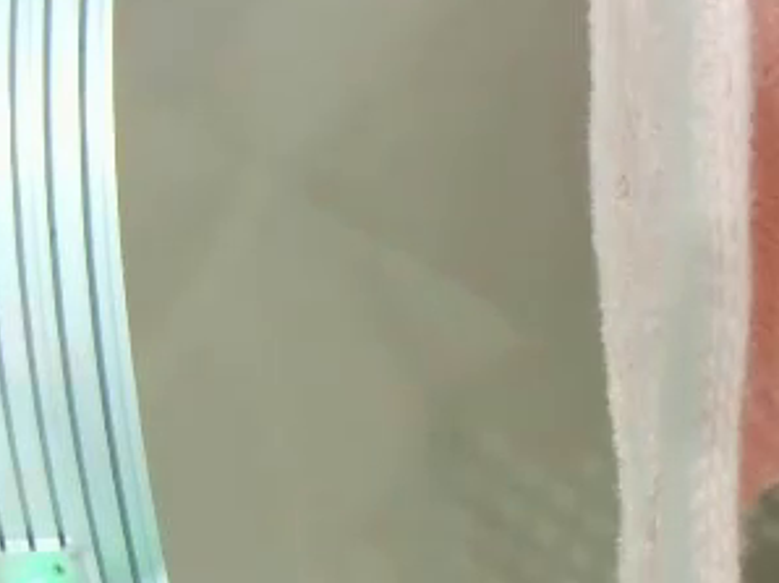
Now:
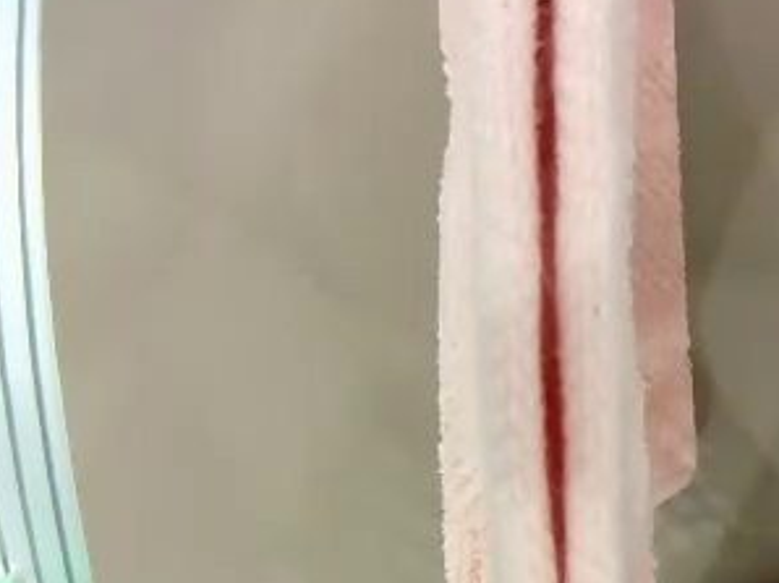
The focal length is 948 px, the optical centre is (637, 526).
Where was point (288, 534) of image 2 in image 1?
[374, 517]
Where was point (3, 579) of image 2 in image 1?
[59, 552]
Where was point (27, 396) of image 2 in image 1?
[88, 364]
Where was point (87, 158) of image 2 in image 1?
[164, 119]
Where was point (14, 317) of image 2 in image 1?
[75, 283]
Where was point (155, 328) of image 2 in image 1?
[236, 299]
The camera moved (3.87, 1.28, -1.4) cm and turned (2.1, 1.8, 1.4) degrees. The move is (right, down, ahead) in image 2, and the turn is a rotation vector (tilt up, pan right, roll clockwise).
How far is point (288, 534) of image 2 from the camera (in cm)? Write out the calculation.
Same point in image 1: (374, 517)
Lens distortion: too large to triangulate
Depth by eye ≈ 52.0 cm
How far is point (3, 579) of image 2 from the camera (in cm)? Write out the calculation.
Same point in image 1: (59, 552)
Lens distortion: too large to triangulate
Depth by eye ≈ 63.0 cm
